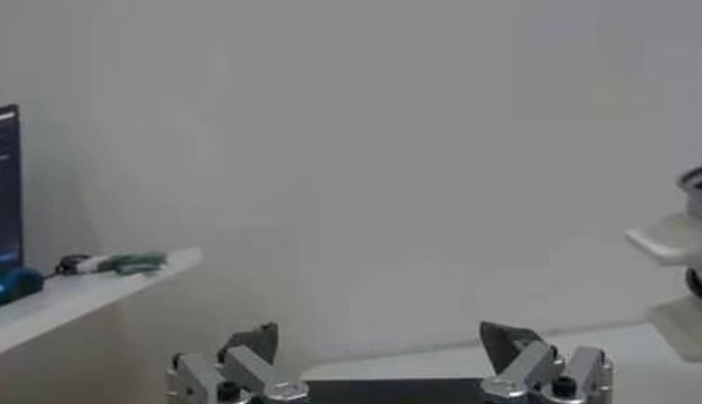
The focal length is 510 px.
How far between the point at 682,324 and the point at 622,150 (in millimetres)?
368

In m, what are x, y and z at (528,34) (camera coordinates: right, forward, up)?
(0.225, 0.641, 0.211)

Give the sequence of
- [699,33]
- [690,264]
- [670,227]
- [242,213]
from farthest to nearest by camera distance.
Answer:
[242,213] > [699,33] > [670,227] > [690,264]

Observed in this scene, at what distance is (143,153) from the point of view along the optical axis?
0.768 meters

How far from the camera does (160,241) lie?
2.554 feet

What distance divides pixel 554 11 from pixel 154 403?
82.9 cm

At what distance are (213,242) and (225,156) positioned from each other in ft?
0.431

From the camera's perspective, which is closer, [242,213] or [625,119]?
[625,119]

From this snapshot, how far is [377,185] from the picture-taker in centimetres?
70.3

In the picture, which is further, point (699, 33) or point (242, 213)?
point (242, 213)

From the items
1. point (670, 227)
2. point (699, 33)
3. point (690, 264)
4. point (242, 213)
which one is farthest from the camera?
point (242, 213)

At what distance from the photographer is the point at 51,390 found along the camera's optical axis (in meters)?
0.854

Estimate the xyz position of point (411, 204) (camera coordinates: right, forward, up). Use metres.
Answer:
(0.083, 0.697, -0.003)

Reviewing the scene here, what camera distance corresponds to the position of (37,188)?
0.810 meters

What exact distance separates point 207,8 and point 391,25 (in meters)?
0.266

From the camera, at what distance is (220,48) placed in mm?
725

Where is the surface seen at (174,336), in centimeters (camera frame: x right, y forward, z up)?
(-27.9, 79.6, -21.3)

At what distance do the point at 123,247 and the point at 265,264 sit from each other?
0.234m

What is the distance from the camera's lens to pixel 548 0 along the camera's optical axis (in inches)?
24.85

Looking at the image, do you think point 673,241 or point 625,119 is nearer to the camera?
point 673,241

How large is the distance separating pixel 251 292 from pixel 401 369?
253 millimetres

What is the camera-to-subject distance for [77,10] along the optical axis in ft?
2.503

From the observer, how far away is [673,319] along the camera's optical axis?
33.2 centimetres
